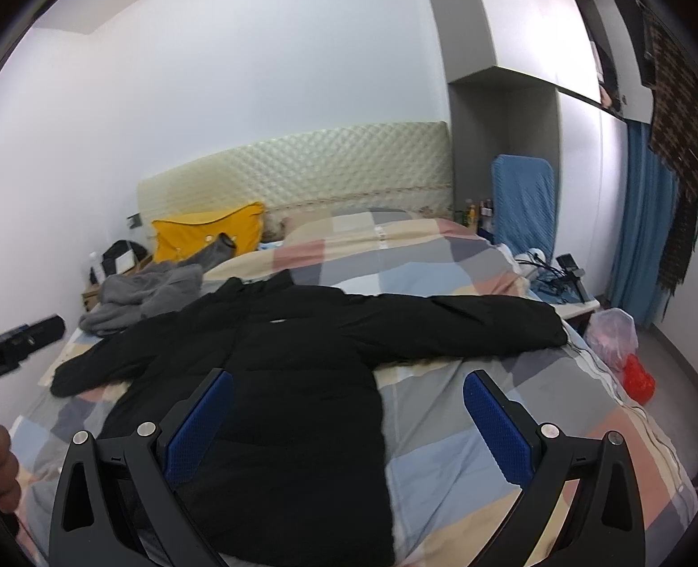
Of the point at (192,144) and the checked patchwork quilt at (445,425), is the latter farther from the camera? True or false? False.
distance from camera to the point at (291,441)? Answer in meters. 0.331 meters.
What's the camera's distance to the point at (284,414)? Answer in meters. 0.371 meters.
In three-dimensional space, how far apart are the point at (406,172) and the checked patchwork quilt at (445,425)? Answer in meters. 1.193 meters.
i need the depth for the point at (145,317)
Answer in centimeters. 65.5 centimeters.
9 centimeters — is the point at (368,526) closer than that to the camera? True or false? False.
